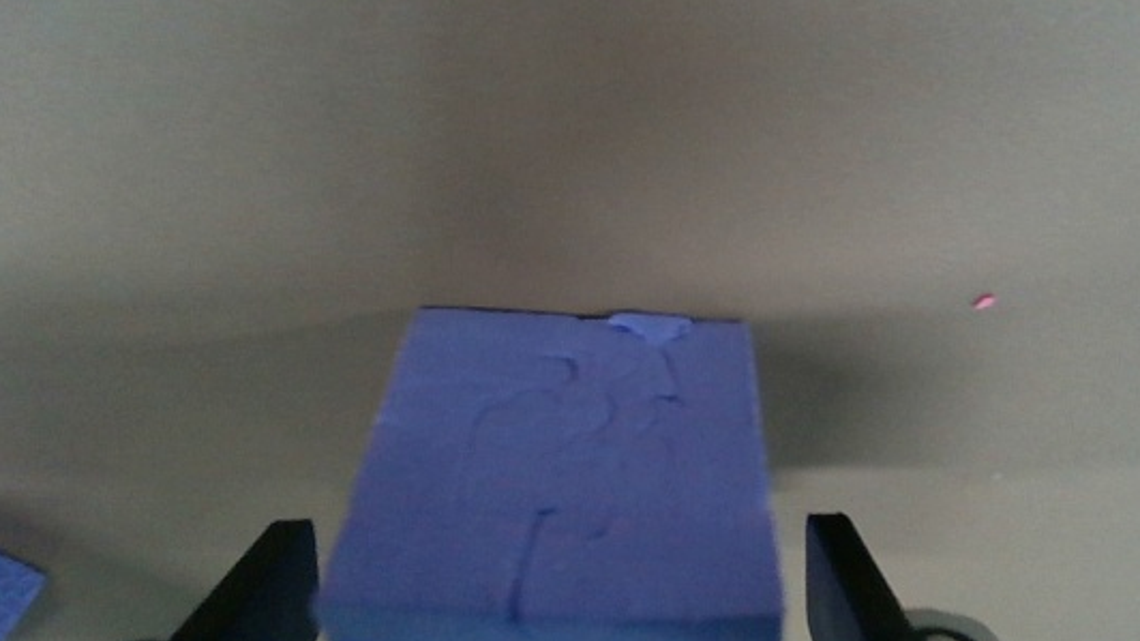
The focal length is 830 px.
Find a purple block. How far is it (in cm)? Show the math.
Location: (553, 564)
Endpoints: (346, 520), (770, 520)
Size in pixels = 770 - 346 = 424 px
True size ≈ 6.0 cm
Distance = focal length * true size / size in pixels = 830 * 6.0 / 424 = 11.7 cm
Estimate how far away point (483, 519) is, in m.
0.12
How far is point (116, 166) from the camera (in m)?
0.14
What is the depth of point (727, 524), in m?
0.12
